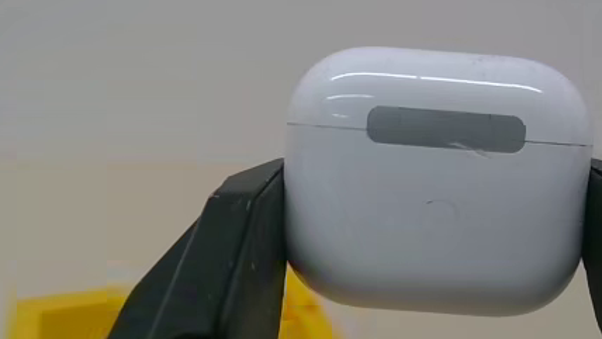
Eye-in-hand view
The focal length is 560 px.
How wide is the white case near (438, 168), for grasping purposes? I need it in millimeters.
about 48 mm
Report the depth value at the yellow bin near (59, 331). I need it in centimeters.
about 20.9 cm
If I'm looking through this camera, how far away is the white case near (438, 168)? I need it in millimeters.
about 87 mm
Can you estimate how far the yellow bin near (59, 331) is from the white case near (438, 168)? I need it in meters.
about 0.192 m
